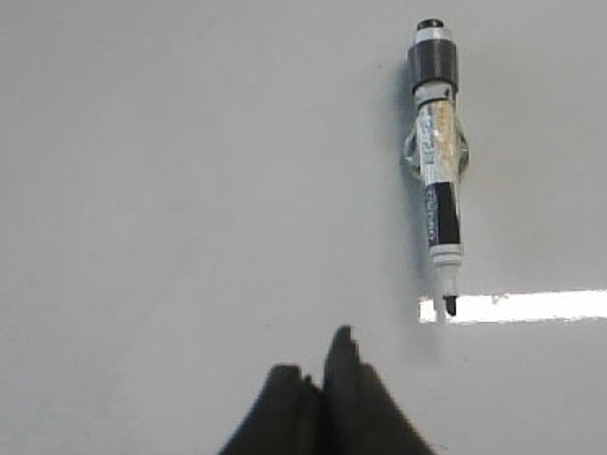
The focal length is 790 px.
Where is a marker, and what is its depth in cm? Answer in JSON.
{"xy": [434, 147], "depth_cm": 35.6}
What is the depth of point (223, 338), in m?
0.370
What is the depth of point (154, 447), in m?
0.362
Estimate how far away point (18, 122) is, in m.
0.396
